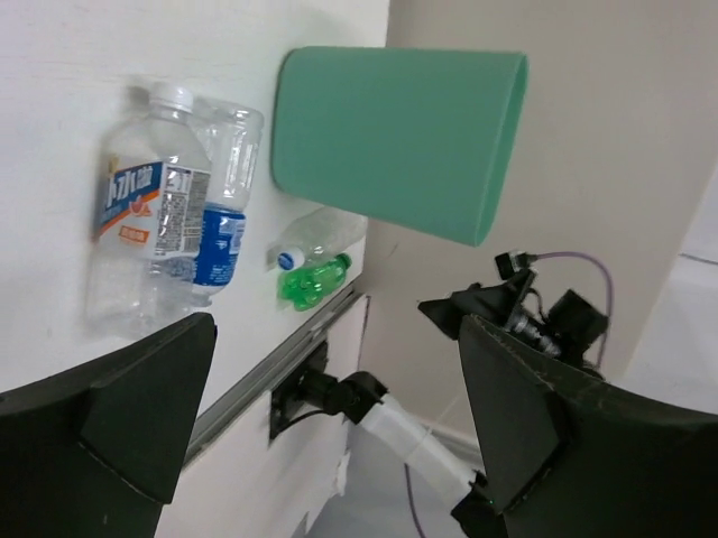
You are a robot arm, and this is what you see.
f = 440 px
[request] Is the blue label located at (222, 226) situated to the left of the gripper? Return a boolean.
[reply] True
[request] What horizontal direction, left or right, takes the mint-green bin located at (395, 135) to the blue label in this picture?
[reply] Left.
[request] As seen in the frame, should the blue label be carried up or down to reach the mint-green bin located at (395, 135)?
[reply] Up.
